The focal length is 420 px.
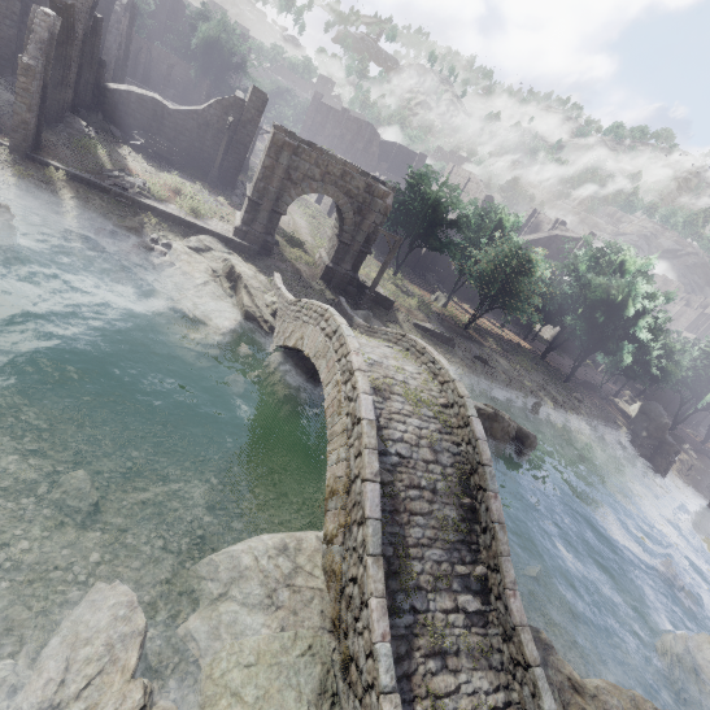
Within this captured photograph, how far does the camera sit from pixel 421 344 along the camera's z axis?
48.8 ft

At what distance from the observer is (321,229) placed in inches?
1470

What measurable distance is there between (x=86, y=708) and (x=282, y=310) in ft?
46.0

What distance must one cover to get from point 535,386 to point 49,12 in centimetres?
3718

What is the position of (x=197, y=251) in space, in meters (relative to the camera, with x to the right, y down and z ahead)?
(-7.87, -5.18, 20.54)

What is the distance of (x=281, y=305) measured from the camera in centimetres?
1823

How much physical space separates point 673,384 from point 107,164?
59.2 metres

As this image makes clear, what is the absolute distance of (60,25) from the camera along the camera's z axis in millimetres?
19035

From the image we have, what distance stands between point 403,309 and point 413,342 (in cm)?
1483

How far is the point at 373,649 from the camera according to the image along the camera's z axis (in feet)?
23.8

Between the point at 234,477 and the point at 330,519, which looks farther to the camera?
the point at 234,477

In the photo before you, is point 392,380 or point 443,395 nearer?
point 392,380

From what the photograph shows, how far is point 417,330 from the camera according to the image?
1139 inches

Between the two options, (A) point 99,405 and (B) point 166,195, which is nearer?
(A) point 99,405

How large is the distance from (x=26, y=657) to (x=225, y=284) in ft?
50.3

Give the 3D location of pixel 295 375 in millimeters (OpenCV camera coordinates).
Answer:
(-2399, 828, 16411)

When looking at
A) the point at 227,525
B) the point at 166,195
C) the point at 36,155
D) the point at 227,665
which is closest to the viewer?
the point at 227,665

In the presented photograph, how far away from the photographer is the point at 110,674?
19.9 ft

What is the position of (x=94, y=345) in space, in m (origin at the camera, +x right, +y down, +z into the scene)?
(-8.86, -0.31, 13.72)

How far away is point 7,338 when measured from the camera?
39.9 feet

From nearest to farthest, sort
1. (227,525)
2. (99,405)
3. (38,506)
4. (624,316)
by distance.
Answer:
(38,506) < (227,525) < (99,405) < (624,316)

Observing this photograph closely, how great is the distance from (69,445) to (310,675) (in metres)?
7.86

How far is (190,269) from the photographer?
1886cm
